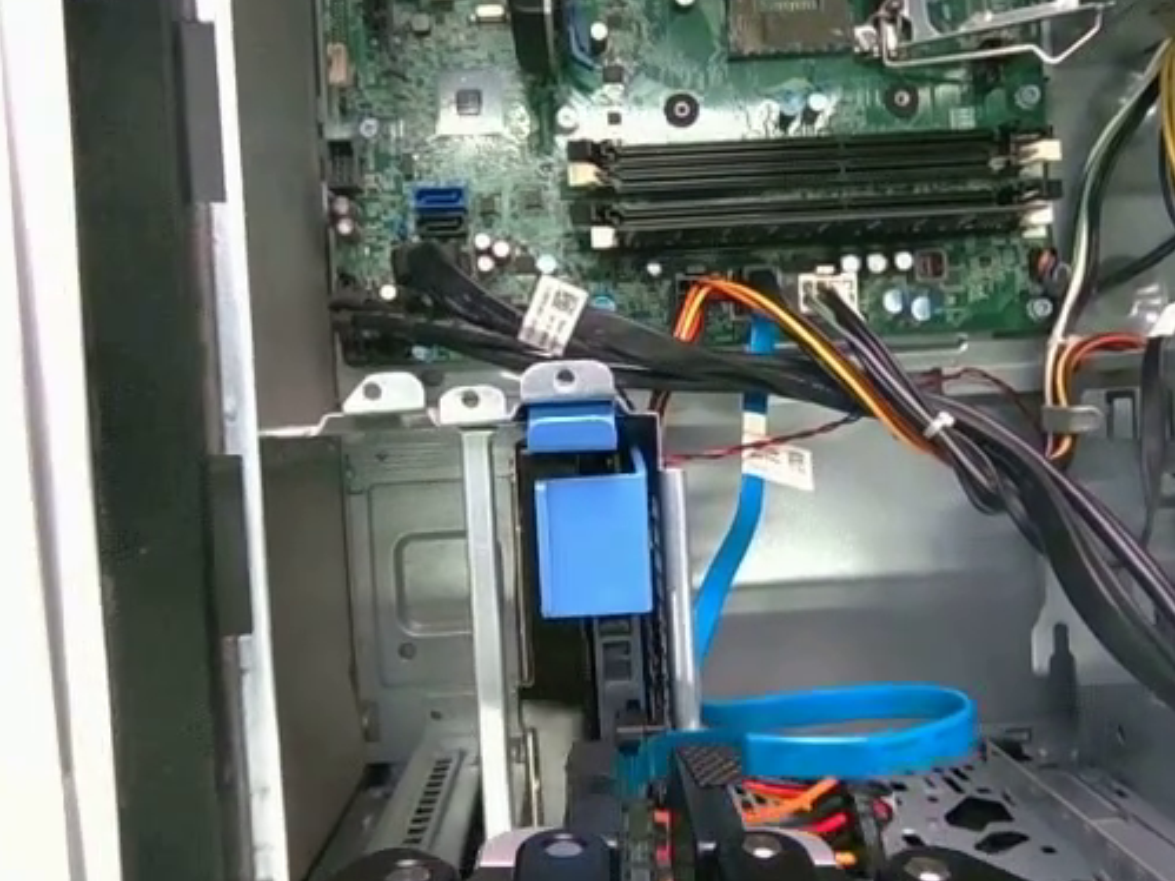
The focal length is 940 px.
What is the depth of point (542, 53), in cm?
27.8
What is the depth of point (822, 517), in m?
0.34
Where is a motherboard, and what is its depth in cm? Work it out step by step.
Position in the image: (615, 76)
Edges: (326, 96), (1046, 96)
Apparent size = 1046 − 326 = 720 px
Real size ≈ 24.5 cm
Depth = focal length × real size ÷ apparent size = 940 × 24.5 ÷ 720 = 32.0 cm
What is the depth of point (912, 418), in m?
0.26
